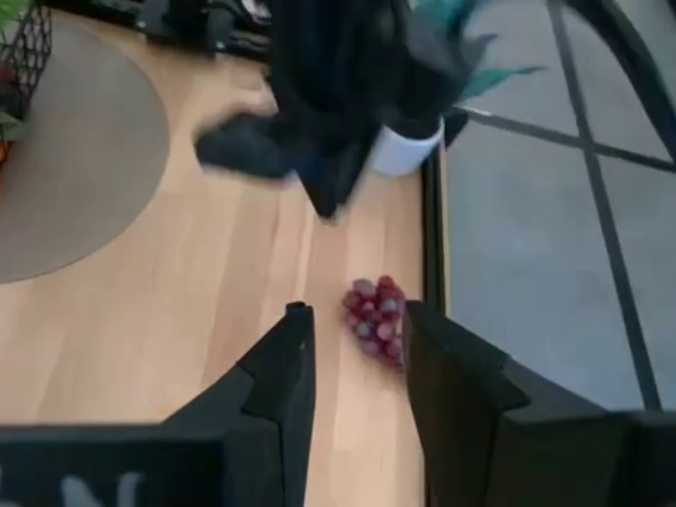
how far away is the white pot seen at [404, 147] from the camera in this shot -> about 575 mm
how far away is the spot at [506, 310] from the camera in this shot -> about 1618 mm
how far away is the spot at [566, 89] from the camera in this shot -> about 2380 mm
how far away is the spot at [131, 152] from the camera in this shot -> about 525 mm
